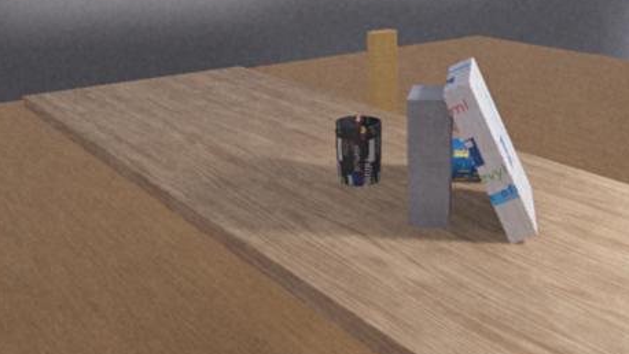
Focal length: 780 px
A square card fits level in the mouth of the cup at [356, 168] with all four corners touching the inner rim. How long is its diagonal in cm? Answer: 7
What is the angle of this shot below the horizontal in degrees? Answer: 19
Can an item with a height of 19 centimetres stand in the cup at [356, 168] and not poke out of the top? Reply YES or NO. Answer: NO.
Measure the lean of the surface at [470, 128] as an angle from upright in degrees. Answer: 0
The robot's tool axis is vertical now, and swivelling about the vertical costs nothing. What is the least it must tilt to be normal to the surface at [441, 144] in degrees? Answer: 90
